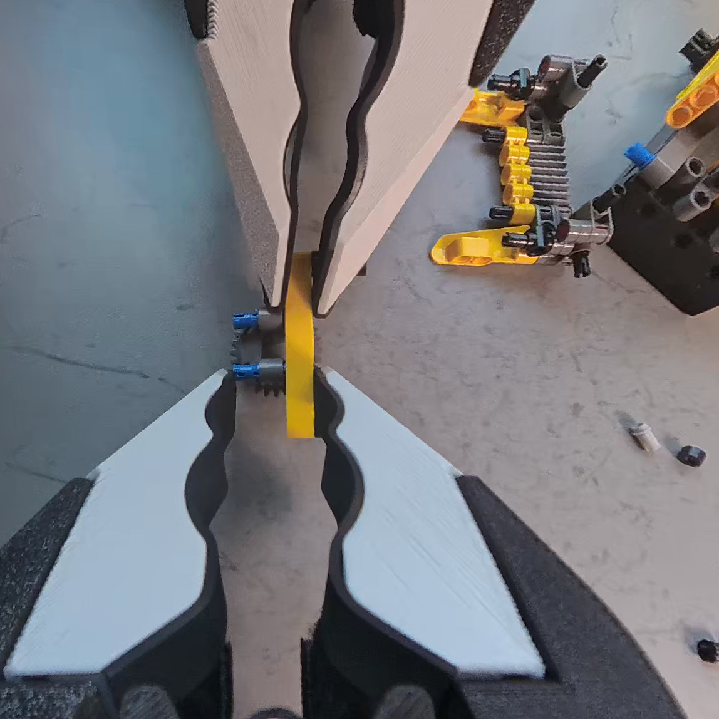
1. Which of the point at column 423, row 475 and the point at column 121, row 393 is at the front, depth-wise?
the point at column 423, row 475
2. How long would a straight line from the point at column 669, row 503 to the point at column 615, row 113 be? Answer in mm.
~159 millimetres
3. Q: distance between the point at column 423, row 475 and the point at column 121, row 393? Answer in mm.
~105 millimetres
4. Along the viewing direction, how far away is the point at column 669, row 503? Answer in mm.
~196 millimetres
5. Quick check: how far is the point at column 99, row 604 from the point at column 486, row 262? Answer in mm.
~174 millimetres
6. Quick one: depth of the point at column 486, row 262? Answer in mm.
~202 millimetres
